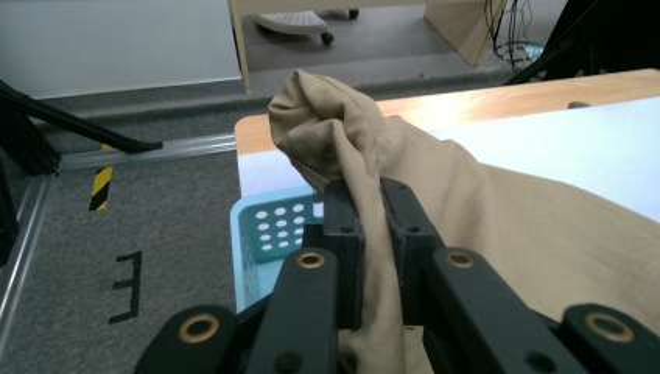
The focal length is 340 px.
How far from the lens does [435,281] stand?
0.07 metres

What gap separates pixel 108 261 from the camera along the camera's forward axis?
950 millimetres

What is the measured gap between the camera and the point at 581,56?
53.85 inches

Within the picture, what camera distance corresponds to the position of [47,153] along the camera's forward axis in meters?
1.10

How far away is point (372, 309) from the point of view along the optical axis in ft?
0.26

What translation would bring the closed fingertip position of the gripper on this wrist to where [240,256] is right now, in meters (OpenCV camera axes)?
(-0.071, 0.040, 0.117)

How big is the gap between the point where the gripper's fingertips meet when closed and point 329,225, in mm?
33

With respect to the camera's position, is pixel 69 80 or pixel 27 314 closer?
pixel 27 314

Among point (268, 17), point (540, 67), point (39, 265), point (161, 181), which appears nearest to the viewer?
point (39, 265)

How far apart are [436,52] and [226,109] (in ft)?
3.75

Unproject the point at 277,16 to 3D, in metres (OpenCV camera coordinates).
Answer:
(-0.271, -0.871, 1.718)

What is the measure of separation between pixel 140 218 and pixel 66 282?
24.5 cm

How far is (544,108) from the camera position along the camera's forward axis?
1.773 ft

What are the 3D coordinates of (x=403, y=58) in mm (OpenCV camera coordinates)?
(375, -659, 1730)

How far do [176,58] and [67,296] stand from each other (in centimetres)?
87.9

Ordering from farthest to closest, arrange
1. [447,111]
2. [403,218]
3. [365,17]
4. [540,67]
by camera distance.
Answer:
[365,17], [540,67], [447,111], [403,218]

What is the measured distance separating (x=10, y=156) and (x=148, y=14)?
0.63m

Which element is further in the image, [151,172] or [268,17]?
[268,17]

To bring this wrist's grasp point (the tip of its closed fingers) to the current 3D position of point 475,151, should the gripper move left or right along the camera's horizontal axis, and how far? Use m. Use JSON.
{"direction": "right", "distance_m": 0.177}

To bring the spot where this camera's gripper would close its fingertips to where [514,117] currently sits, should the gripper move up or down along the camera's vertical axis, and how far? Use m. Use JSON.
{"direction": "up", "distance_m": 0.108}

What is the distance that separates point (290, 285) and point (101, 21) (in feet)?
4.61

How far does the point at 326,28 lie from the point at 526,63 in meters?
1.04

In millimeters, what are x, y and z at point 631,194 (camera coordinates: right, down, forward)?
(364, 9, 407)

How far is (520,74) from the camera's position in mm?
1448

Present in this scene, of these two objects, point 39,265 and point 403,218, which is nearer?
point 403,218

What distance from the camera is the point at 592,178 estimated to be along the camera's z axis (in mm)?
419

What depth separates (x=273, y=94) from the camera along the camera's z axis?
1.48m
